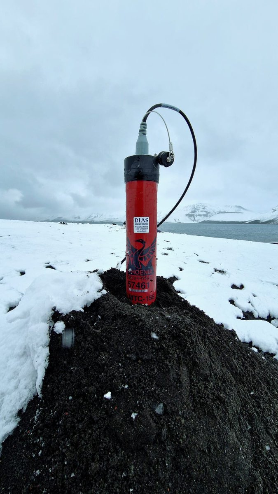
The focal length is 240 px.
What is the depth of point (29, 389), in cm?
34.5
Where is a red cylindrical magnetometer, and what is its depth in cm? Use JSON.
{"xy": [141, 227], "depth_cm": 46.6}
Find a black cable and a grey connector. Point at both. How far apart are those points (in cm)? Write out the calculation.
Black cable: at (195, 154), depth ≈ 50.5 cm
Grey connector: at (142, 140), depth ≈ 46.0 cm
Offset across the image ≈ 11.2 cm
Depth offset = 50.5 - 46.0 = 4.5 cm
Distance = √(offset across the image² + depth offset²) = √(11.2² + 4.5²) = 12.1 cm
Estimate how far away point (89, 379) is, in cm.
33.3
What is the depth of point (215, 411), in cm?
33.0
